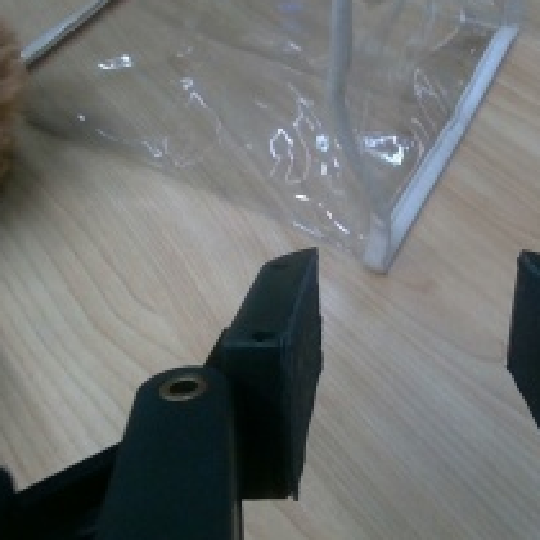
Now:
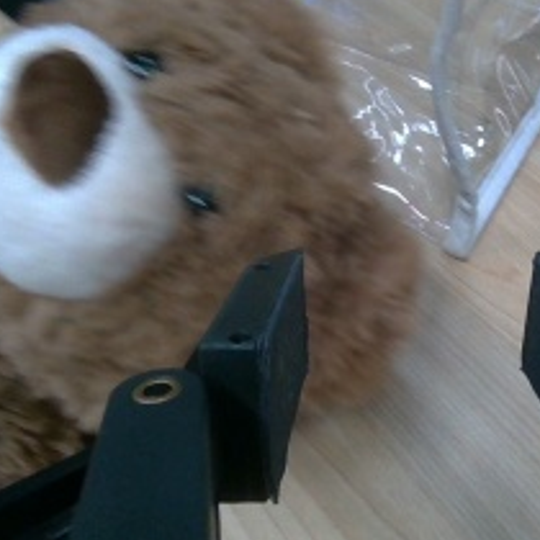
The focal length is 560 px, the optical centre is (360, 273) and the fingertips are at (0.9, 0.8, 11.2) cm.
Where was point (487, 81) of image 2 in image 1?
[403, 91]
